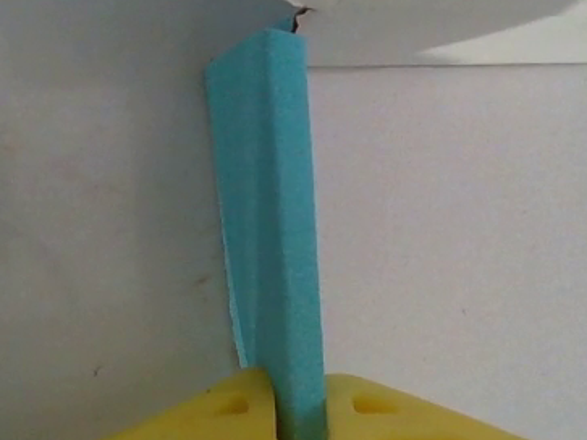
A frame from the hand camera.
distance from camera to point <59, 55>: 9 cm
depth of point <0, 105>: 9 cm
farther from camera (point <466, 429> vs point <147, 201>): point <147, 201>
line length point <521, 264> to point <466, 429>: 8 cm
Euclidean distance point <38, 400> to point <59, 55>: 5 cm
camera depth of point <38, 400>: 9 cm
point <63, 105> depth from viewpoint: 9 cm
